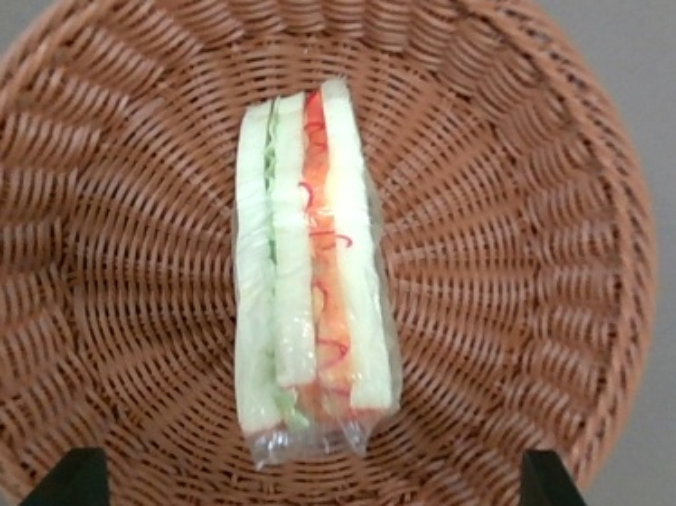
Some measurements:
[request] Straight-line distance, gripper fingertips to the basket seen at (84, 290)? Report lengths in inches.
[reply] Around 7.7 in, I'd say.
